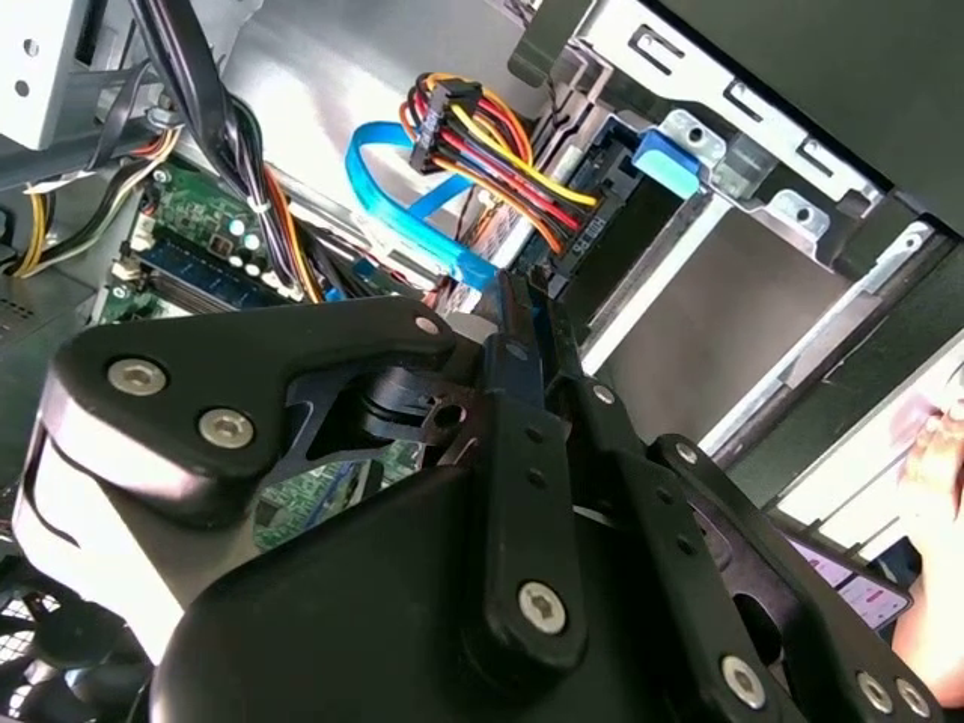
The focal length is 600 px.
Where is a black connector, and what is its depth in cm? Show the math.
Location: (454, 91)
Edges: (422, 172), (463, 80)
Size in the image = √((463 − 422)² + (172 − 80)²) = 101 px
True size ≈ 2.5 cm
Depth = focal length × true size ÷ size in the image = 600 × 2.5 ÷ 101 = 14.9 cm
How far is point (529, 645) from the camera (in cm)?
6.2
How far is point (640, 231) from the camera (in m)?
0.160
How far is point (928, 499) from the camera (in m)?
0.365
